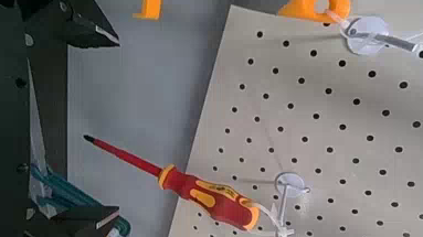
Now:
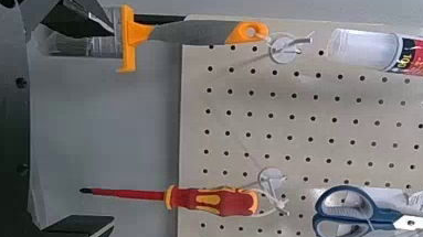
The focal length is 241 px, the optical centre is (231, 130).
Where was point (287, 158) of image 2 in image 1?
[318, 171]
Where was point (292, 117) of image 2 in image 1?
[342, 127]
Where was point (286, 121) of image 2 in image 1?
[333, 130]
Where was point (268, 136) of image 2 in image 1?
[304, 139]
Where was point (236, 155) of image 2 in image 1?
[259, 147]
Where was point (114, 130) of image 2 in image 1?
[142, 73]
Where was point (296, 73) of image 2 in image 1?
[372, 73]
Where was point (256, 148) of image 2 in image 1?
[285, 147]
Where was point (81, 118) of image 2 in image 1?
[113, 50]
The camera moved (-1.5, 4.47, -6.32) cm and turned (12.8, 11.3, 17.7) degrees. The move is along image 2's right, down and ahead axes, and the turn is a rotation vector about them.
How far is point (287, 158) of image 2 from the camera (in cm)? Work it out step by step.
In image 1: (318, 171)
Lens distortion: small
With the camera's turn undone = (318, 171) rotated by (-12.8, -11.3, -17.7) degrees = (287, 203)
Parallax in y = 203 - 158 = 45 px
Pixels from centre = 203 - 130 = 73 px
Depth = (focal length · move down - pixels from centre · move ahead) / parallax = (241 · 4.47 - 73 · (-6.32)) / 45 = (1077.27 - (-461.36)) / 45 = 1538.63 / 45 = 34.2 cm
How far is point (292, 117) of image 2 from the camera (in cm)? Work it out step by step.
In image 1: (342, 127)
Lens distortion: small
With the camera's turn undone = (342, 127) rotated by (-12.8, -11.3, -17.7) degrees = (292, 154)
Parallax in y = 154 - 117 = 37 px
Pixels from centre = 154 - 130 = 24 px
Depth = (focal length · move down - pixels from centre · move ahead) / parallax = (241 · 4.47 - 24 · (-6.32)) / 37 = (1077.27 - (-151.68)) / 37 = 1228.95 / 37 = 33.2 cm
